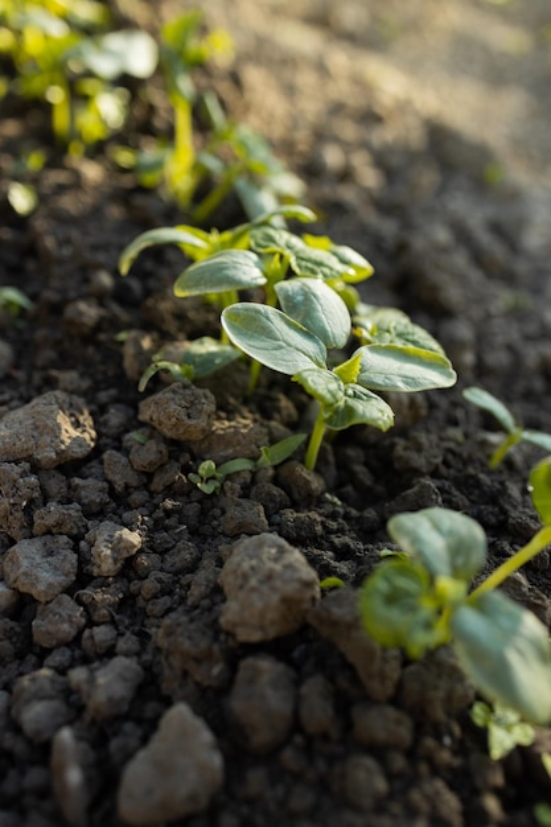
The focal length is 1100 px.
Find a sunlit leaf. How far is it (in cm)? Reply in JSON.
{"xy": [272, 338], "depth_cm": 38.3}
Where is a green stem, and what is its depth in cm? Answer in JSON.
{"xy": [315, 441], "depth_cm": 42.1}
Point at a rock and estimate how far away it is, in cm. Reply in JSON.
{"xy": [172, 772], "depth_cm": 34.0}
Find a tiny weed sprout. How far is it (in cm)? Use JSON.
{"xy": [266, 459], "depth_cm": 42.6}
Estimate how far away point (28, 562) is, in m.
0.398
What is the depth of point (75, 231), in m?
0.535
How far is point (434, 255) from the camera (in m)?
0.563
